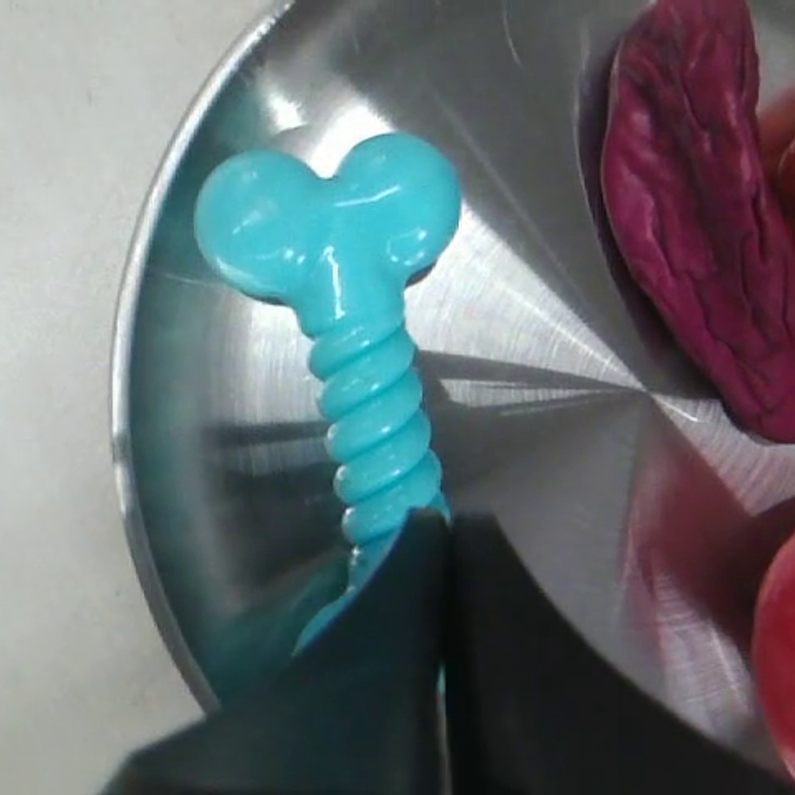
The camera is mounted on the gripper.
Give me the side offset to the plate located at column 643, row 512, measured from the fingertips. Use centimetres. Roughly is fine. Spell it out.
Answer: Six centimetres to the right.
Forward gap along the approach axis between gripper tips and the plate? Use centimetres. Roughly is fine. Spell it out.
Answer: Nine centimetres.
